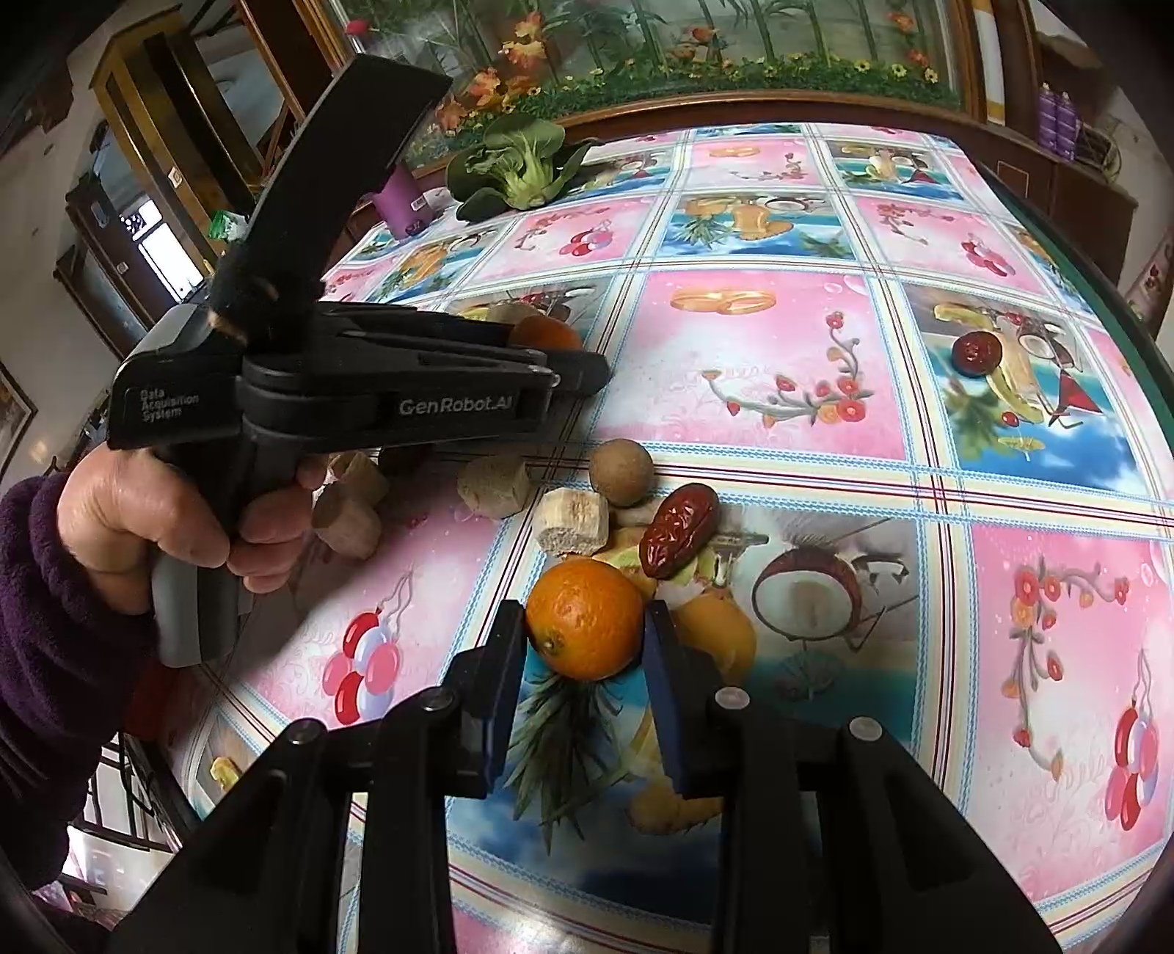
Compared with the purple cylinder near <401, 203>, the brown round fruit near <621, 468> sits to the right in the photo.
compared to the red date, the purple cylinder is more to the left in this shot.
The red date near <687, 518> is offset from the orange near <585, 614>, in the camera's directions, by 2.9 centimetres right, 2.2 centimetres up and 2.0 centimetres forward.
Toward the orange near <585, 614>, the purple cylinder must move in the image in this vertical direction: down.
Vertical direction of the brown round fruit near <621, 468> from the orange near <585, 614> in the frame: up
